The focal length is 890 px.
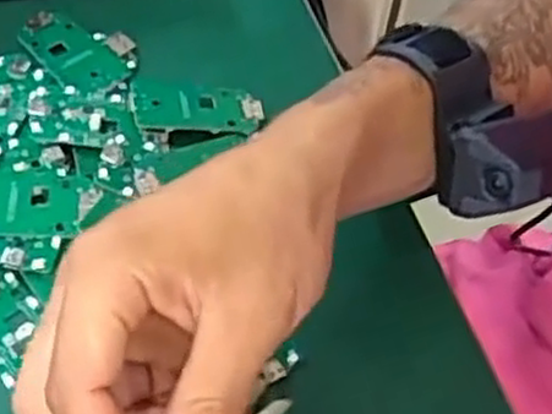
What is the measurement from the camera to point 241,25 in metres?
0.478

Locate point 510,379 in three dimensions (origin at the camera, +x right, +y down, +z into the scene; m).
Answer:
(0.120, 0.088, 0.477)

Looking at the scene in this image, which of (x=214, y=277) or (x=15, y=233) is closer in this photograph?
(x=214, y=277)

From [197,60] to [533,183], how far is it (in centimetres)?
19.4

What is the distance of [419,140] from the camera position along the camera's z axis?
35.1 cm

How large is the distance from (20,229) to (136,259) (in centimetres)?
13.1

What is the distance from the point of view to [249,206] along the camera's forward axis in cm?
27.4

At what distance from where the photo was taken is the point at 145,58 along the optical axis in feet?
1.458

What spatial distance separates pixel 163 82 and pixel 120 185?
7.2 cm

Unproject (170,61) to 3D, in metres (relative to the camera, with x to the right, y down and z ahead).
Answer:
(-0.054, -0.074, 0.447)

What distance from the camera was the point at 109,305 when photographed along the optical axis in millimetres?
255

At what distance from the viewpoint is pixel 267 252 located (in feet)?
0.890

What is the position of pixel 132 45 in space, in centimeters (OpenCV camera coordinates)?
(-7.3, -8.2, 44.5)

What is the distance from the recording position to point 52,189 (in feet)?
1.257

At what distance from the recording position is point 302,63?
1.512ft

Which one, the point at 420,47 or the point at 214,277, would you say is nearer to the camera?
the point at 214,277

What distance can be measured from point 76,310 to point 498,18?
22.4 cm

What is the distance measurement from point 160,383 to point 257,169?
8.2cm

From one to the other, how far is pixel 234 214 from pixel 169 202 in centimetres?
2.1

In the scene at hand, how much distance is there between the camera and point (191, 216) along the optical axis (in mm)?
269
